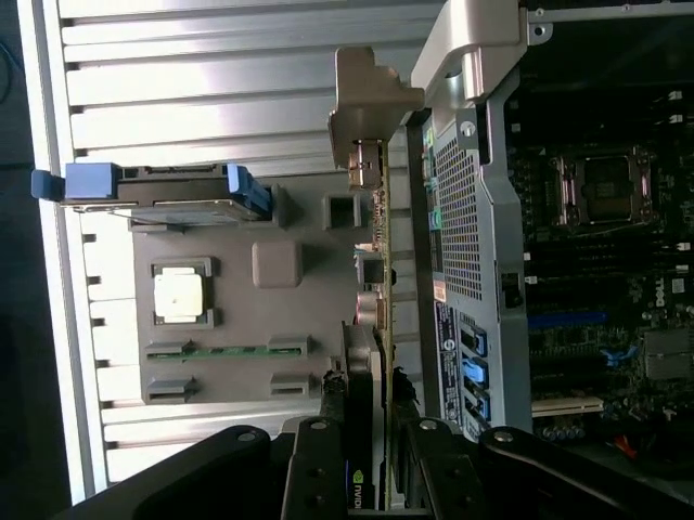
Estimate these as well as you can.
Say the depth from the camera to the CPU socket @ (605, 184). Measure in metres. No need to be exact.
0.39m
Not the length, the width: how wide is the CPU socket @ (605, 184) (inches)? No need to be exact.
3in
